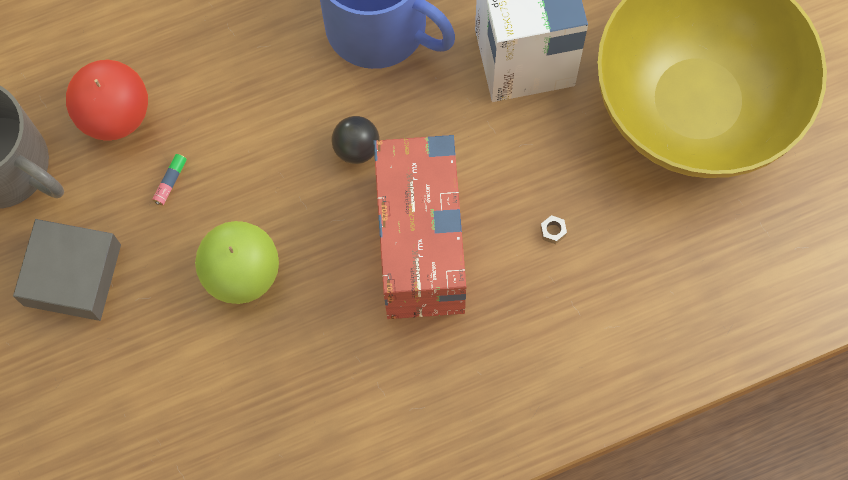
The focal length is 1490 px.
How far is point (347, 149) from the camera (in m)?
1.21
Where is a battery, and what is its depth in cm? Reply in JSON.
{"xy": [169, 179], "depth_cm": 122.9}
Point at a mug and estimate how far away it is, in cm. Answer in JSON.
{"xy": [23, 157], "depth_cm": 117.6}
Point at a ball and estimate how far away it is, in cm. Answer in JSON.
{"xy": [354, 139], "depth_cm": 120.7}
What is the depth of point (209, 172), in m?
1.24
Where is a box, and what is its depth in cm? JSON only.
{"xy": [420, 227], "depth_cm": 113.8}
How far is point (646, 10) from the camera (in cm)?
123.8
